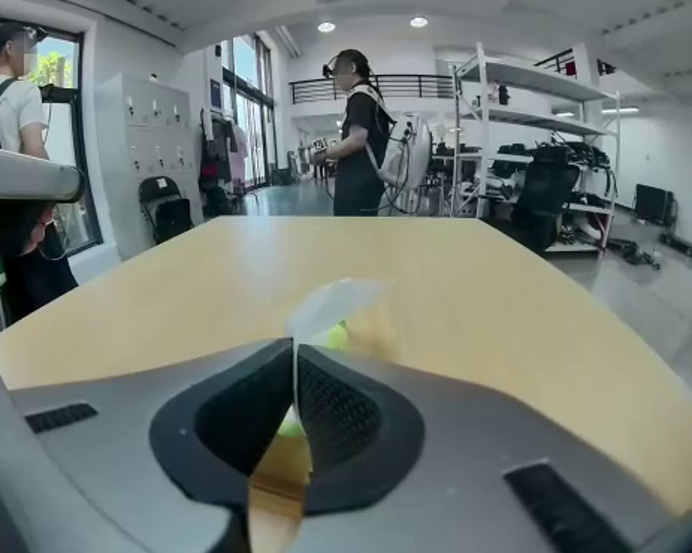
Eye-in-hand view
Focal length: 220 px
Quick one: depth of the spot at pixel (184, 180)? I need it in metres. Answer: 1.73 m.
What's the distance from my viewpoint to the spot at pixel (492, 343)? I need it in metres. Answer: 0.28 m.
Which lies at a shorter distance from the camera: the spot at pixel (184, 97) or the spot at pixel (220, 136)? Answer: The spot at pixel (184, 97).
